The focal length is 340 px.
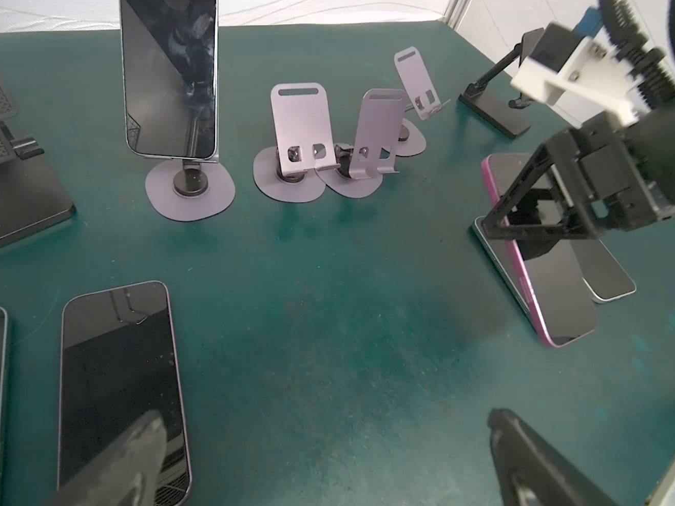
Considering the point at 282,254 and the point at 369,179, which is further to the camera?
the point at 369,179

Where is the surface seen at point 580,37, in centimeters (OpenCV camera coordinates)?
(16.4, -13.7, 23.4)

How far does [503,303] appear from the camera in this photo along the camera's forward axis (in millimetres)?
369

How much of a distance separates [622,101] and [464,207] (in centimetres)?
20.9

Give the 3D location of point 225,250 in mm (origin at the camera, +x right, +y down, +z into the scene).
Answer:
(-105, -3, 320)

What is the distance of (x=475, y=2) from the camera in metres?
0.754

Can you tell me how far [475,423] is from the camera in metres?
0.294

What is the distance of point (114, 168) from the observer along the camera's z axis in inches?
13.30

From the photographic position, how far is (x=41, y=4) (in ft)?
1.363

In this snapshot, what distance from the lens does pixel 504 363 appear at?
33.2 cm

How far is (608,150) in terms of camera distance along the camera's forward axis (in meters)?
0.208

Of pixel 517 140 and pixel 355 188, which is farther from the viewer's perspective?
pixel 517 140

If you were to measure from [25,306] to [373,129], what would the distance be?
0.328 meters

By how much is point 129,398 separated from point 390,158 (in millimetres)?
315

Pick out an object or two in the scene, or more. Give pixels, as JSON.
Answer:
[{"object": "pink phone", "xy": [554, 287]}]

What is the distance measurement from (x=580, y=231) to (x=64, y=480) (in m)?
0.348

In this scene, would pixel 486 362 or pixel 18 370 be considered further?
pixel 486 362

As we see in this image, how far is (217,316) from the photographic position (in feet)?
0.939
